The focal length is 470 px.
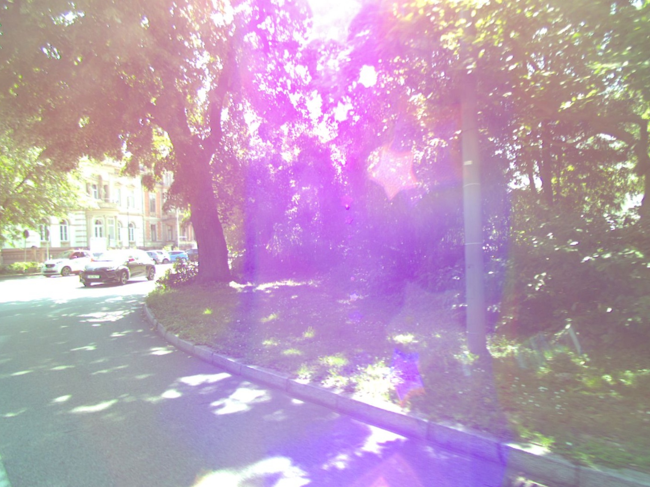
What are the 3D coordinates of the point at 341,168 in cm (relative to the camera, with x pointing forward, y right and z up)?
(1457, 53, 227)

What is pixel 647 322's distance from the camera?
16.1 ft

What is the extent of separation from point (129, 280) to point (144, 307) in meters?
9.51

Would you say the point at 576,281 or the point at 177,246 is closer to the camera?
the point at 576,281

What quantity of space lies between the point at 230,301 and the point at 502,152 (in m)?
7.03

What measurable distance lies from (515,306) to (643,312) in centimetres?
171

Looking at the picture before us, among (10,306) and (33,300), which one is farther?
(33,300)

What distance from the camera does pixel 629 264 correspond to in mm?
4827

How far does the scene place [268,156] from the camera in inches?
904

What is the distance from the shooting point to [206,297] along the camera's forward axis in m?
12.5

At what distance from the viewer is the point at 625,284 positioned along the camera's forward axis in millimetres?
5960

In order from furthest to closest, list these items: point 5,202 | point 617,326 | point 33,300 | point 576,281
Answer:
point 5,202, point 33,300, point 576,281, point 617,326

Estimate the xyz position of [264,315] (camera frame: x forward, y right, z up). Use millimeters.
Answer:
(9114, -1169, -1374)

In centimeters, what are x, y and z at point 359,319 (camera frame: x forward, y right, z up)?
(818, 62, -132)

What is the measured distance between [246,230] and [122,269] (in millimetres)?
5480

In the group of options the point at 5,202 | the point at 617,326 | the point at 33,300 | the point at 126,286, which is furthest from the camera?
the point at 5,202

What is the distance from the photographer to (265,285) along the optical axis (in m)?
14.5

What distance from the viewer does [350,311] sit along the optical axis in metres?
9.17

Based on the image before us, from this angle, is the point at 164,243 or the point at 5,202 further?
the point at 164,243

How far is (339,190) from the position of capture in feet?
45.6

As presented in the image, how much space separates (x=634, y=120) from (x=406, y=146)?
11.0 feet

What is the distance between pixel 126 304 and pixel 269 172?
24.3ft

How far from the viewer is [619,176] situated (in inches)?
599
